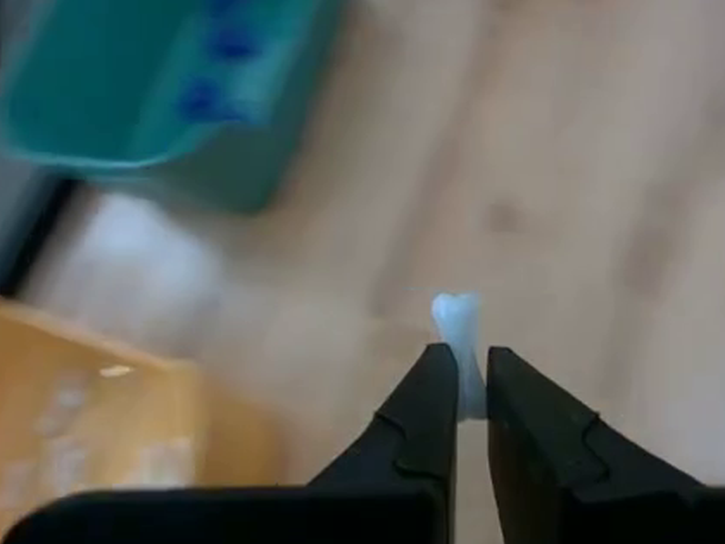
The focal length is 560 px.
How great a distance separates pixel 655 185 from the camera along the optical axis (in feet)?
0.795

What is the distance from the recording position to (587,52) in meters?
0.277

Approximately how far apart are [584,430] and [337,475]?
0.032m

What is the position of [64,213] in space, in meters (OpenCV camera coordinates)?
(-0.192, -0.038, 0.384)

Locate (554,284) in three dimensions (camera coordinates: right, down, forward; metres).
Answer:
(0.087, 0.005, 0.246)

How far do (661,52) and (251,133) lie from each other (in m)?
0.205

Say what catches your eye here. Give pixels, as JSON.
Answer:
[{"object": "small white bone trinket", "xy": [456, 325]}]

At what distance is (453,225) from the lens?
0.902 feet

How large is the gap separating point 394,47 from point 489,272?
0.153 metres

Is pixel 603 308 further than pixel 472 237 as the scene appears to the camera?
No

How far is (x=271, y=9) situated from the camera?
37.0 centimetres

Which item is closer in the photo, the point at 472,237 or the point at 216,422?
the point at 216,422

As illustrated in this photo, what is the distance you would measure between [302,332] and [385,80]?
150mm

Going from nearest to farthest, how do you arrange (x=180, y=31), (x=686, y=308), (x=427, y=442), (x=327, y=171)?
1. (x=427, y=442)
2. (x=686, y=308)
3. (x=327, y=171)
4. (x=180, y=31)

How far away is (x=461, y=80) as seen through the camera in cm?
30.1

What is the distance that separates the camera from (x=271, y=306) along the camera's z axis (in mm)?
300

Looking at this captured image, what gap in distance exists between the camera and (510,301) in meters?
0.251

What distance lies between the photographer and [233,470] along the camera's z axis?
0.239 meters
